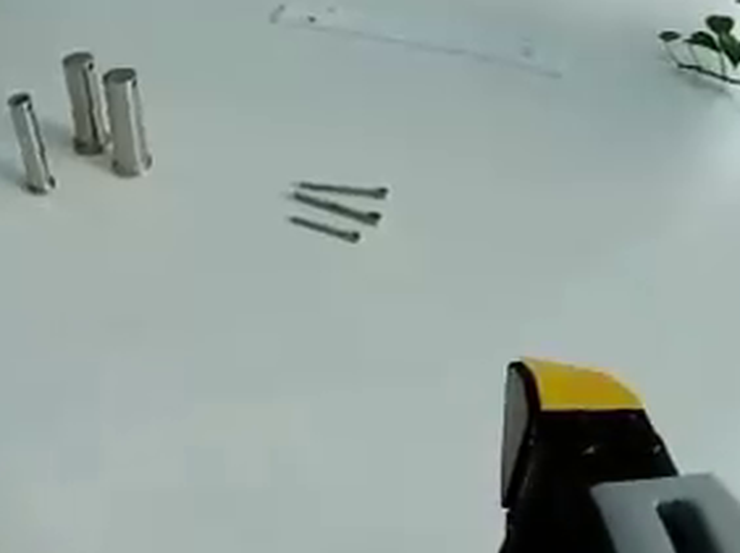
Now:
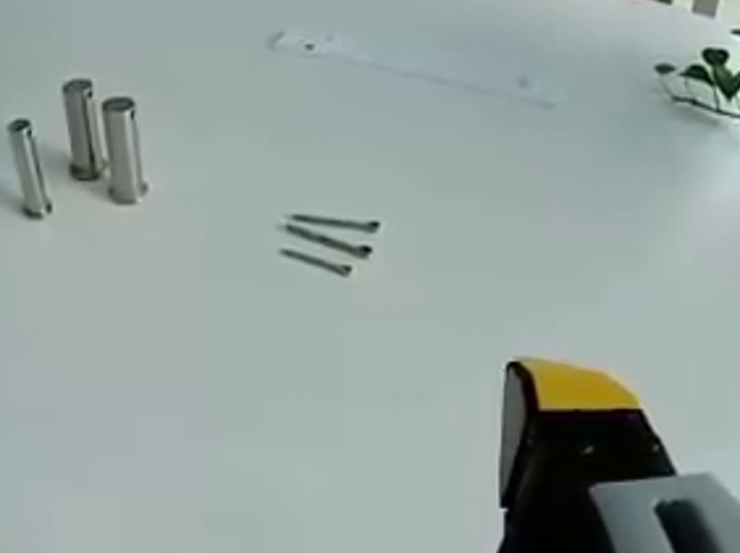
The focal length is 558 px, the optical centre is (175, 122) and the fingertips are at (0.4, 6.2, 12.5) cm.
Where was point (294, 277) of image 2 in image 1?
[300, 246]
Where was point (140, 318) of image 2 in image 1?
[146, 289]
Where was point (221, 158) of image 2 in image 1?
[225, 130]
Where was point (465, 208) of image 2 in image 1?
[472, 176]
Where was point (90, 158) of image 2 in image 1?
[93, 132]
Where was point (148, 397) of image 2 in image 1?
[155, 368]
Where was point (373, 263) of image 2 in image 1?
[382, 229]
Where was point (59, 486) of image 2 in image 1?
[63, 463]
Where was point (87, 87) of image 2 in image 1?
[88, 60]
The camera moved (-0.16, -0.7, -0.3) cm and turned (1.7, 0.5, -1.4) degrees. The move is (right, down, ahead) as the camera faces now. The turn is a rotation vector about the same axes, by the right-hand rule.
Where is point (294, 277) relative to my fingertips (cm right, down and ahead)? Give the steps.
In image 1: (300, 246)
Lens distortion: too large to triangulate
Depth ≈ 28.2 cm
Right of the camera ≈ 6.3 cm
Down from the camera ≈ 8.2 cm
From the fingertips = (right, down, depth) - fingertips = (6.3, 8.2, 28.2) - (0.4, 6.2, 12.5) = (5.9, 2.0, 15.7) cm
Between the fingers? no
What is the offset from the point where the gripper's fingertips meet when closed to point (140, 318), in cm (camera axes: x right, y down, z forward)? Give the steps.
In image 1: (146, 289)
Lens distortion: too large to triangulate
Depth ≈ 26.3 cm
Right of the camera ≈ -1.7 cm
Down from the camera ≈ 9.7 cm
From the fingertips = (right, down, depth) - fingertips = (-1.7, 9.7, 26.3) - (0.4, 6.2, 12.5) = (-2.1, 3.5, 13.8) cm
Between the fingers? no
